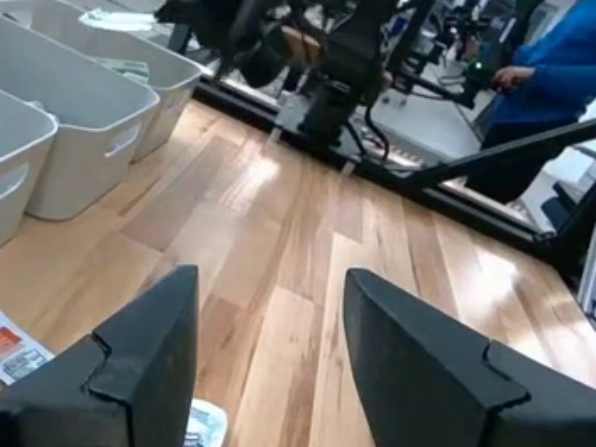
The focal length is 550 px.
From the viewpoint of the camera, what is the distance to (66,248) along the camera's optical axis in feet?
1.202

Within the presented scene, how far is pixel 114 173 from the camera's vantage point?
1.416ft

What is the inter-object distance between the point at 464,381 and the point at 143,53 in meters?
0.571

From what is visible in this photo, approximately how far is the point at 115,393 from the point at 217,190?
1.626ft

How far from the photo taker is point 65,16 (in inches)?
22.27

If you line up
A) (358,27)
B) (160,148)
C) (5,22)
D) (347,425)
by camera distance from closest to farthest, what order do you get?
(347,425)
(5,22)
(160,148)
(358,27)

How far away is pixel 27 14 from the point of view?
540 mm

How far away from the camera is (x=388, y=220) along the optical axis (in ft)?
2.242

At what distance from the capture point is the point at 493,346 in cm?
7.7

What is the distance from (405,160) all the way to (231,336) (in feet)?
1.758

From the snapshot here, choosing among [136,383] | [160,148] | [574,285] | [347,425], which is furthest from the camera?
[574,285]

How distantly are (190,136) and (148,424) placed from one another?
0.592m

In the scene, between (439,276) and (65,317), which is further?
(439,276)

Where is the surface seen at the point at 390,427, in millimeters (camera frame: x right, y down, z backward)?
(14, 31, -87)

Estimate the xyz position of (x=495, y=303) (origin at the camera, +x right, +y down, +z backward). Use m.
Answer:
(0.205, 0.085, -0.614)

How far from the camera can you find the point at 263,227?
1.716 feet

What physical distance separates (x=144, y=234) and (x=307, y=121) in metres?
0.388

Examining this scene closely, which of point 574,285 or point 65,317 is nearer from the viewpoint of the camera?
point 65,317

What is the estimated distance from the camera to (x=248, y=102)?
2.583 feet

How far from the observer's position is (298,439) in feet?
1.057

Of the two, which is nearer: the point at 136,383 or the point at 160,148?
the point at 136,383

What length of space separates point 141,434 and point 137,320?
0.019 meters

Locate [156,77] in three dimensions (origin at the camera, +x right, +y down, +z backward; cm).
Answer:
(-15.3, -15.8, -57.2)
